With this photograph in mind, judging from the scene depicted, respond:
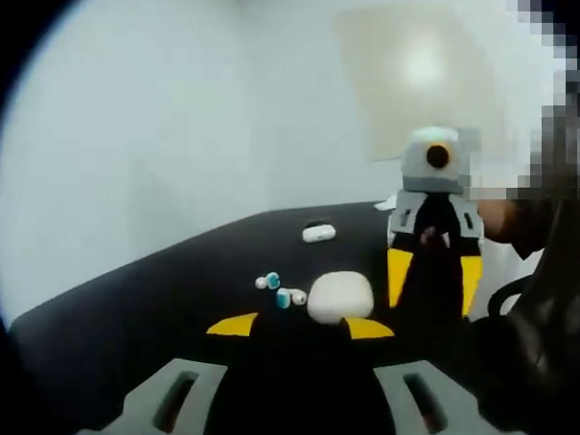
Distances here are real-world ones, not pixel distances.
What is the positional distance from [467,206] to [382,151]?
584 mm

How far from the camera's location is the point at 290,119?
0.793 meters

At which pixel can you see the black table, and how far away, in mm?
[161,294], 226 mm

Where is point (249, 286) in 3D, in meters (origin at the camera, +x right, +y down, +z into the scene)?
(-0.048, 0.081, 0.225)

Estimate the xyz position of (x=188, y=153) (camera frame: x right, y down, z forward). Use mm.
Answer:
(-362, -226, 632)

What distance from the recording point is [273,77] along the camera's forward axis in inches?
30.36

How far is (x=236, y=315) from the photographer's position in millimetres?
169

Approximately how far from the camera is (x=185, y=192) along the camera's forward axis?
631 mm

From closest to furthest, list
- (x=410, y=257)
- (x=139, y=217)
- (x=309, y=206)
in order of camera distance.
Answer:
(x=410, y=257) < (x=139, y=217) < (x=309, y=206)

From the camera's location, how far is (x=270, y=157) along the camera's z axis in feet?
2.928

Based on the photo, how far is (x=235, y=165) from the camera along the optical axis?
82.7 cm

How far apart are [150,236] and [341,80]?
2.837 feet

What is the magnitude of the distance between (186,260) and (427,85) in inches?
35.30

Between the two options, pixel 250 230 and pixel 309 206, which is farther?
pixel 309 206

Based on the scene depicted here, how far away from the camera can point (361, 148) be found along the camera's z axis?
0.686 meters

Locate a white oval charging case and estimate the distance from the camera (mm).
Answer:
(340,296), 125 mm

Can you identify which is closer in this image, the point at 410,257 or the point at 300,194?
the point at 410,257

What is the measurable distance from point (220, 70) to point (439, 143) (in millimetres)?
944

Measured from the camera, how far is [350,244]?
0.303 m
